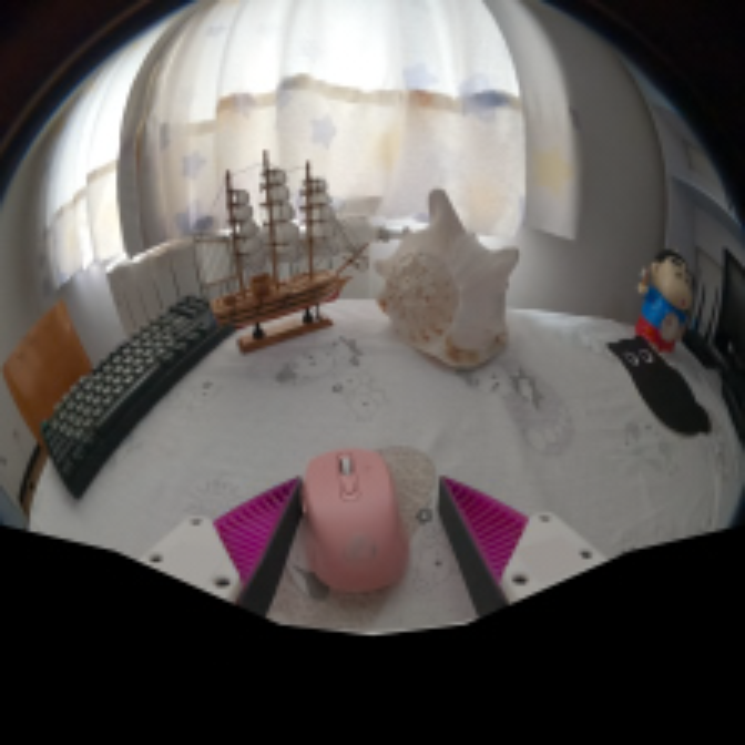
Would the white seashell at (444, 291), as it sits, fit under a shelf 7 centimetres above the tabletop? no
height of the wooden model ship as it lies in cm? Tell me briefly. It's 19.4 centimetres tall.
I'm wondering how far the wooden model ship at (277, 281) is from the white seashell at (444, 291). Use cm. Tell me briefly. approx 19.0 centimetres
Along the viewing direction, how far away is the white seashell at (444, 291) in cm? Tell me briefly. 30.0 centimetres or so.
